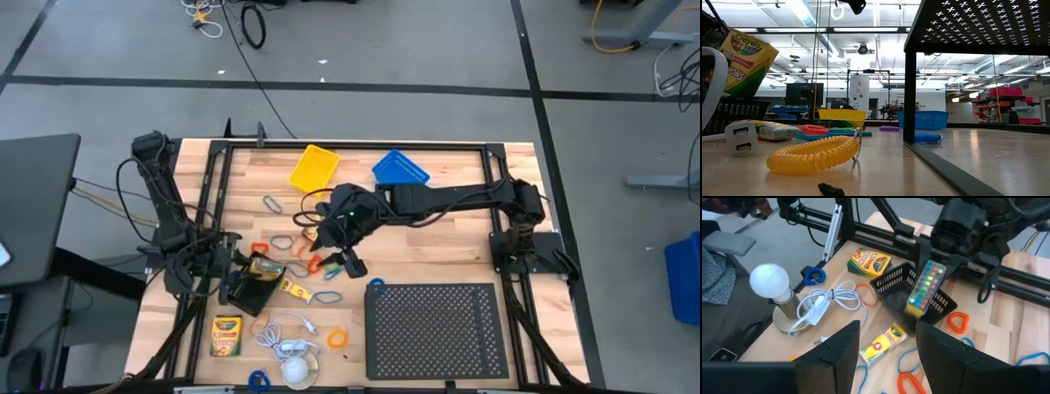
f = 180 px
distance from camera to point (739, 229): 196.0 centimetres
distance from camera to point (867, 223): 58.2 centimetres
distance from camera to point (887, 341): 33.7 centimetres
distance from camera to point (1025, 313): 39.4 centimetres
